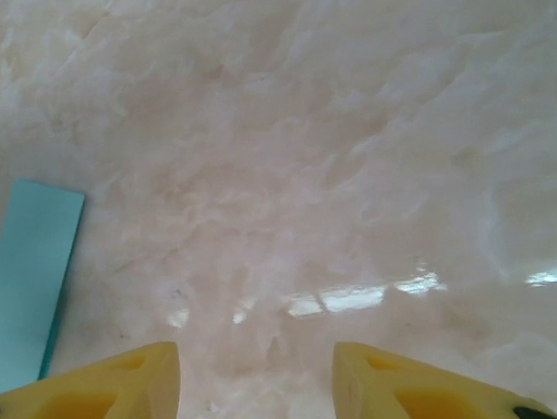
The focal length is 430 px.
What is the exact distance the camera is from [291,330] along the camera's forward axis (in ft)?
0.81

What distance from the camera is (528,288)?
20.9 centimetres

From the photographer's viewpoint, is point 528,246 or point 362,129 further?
point 362,129

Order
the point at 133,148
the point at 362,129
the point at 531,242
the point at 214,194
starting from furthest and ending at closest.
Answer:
1. the point at 133,148
2. the point at 214,194
3. the point at 362,129
4. the point at 531,242

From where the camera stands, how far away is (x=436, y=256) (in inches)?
8.87

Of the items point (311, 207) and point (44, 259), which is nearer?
point (311, 207)

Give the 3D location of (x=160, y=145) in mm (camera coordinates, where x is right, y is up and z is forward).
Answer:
(-83, 45, 298)

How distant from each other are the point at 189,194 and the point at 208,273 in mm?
54

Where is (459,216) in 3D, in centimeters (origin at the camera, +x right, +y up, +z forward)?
(9.2, -0.4, 22.4)

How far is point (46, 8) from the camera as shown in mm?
364

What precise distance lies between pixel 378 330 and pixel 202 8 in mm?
245

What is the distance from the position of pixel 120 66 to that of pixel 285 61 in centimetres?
13.7

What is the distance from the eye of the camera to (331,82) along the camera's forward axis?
0.26m

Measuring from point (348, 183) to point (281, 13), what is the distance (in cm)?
12.3

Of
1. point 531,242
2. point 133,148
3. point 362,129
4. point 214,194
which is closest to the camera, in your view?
point 531,242

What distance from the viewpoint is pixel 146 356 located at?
0.08m

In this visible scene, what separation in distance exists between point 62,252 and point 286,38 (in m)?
0.23

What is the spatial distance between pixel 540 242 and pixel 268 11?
21.0cm

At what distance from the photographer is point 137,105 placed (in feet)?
1.02

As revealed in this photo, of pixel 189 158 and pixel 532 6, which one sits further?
pixel 189 158

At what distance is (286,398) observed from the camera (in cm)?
24.3

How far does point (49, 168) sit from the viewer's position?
33.5cm

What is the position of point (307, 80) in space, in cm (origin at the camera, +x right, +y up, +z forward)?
(1.8, 8.0, 26.4)
